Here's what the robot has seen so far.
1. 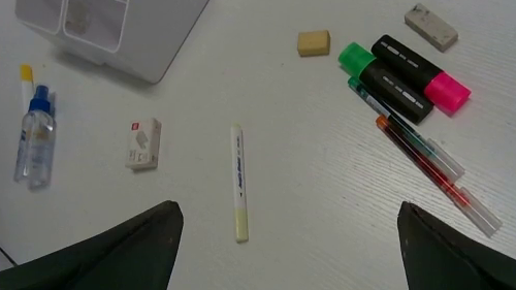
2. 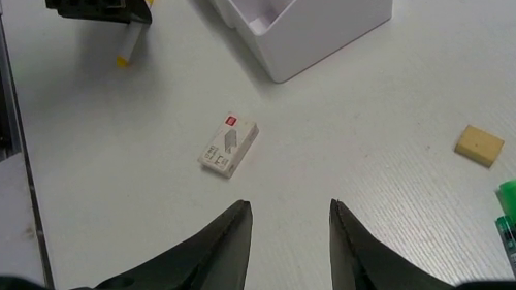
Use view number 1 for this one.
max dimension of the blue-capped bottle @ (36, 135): 132 millimeters
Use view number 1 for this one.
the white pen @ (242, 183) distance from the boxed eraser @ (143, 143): 126 millimeters
